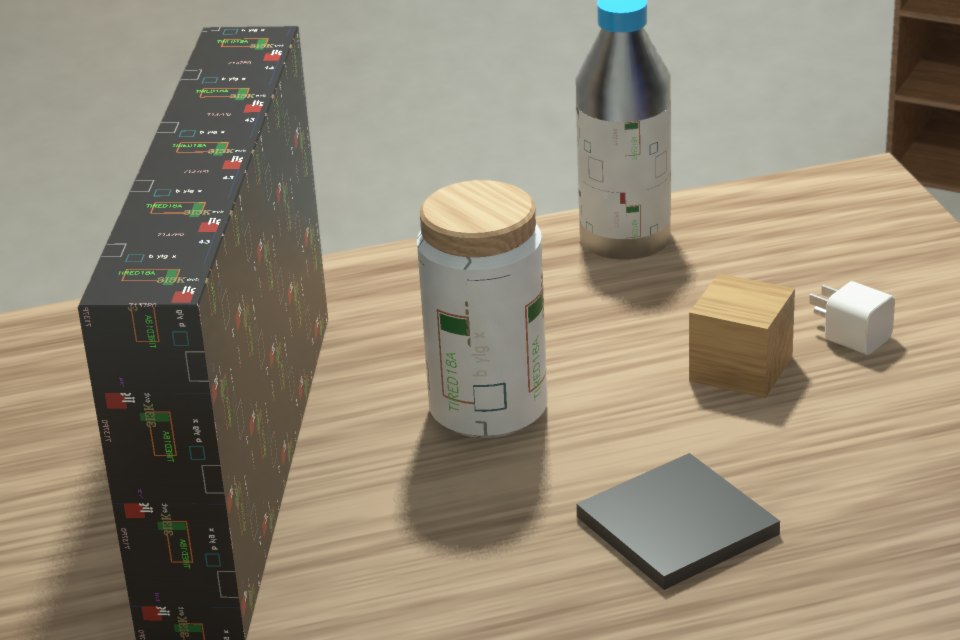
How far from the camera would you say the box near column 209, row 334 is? Approximately 38 in.
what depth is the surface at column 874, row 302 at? Approximately 48 in.
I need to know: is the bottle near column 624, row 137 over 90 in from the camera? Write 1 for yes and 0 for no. 0
